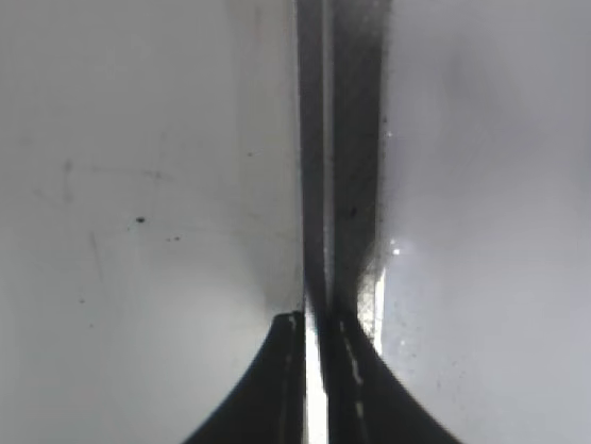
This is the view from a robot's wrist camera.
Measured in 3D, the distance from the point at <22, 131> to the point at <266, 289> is 2.4 inches.
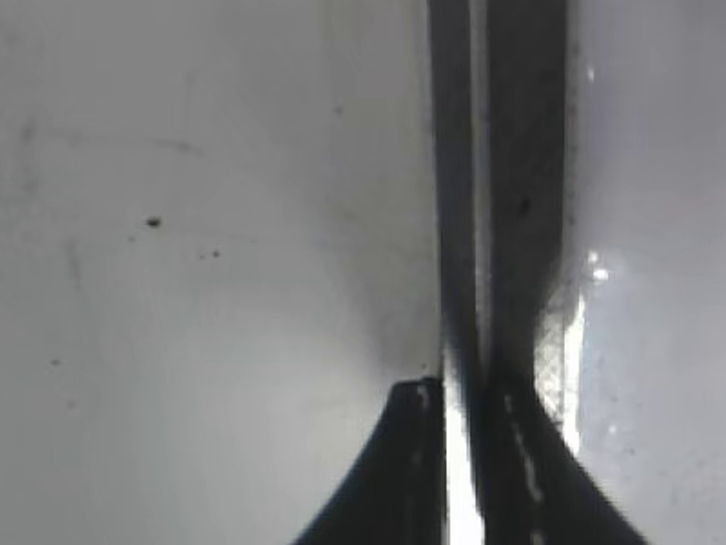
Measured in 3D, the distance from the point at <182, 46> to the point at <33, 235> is 1.3 inches.
